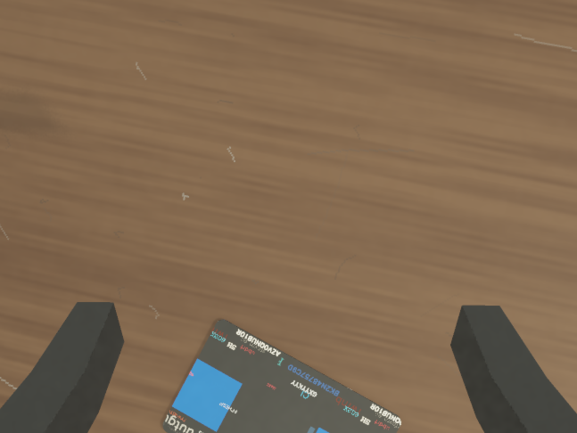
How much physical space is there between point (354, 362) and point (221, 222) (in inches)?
3.14

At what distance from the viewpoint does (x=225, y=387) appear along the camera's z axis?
20.0cm

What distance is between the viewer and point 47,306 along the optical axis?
0.20 metres

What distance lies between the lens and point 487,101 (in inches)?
7.75

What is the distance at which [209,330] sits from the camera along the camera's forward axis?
7.95 inches

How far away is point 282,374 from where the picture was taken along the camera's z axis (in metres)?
0.20

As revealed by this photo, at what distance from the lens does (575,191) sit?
19.5cm

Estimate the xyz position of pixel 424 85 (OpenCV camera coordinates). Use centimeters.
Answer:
(5.5, -5.3, 19.8)

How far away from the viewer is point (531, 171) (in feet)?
0.64

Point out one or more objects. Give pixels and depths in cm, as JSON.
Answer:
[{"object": "card", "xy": [273, 407], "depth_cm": 19.9}]

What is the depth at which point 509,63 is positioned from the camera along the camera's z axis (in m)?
0.20

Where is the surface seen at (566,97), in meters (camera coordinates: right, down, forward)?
(0.110, -0.047, 0.195)

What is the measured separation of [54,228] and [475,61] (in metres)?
0.19

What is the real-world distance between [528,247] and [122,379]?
0.18 meters

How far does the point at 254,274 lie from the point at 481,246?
0.304ft
